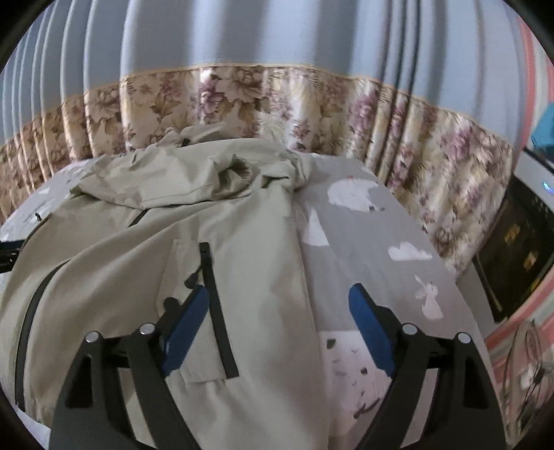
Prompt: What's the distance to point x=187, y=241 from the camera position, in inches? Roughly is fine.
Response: Depth: 9 in.

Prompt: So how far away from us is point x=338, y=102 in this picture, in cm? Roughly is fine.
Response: 55 cm, roughly.

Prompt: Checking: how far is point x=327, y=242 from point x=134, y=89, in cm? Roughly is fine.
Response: That's roughly 62 cm.

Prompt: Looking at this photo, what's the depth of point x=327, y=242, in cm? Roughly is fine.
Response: Around 26 cm.

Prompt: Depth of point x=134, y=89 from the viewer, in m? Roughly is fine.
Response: It's roughly 0.39 m from the lens.

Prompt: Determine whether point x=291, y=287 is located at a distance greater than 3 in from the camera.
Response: Yes

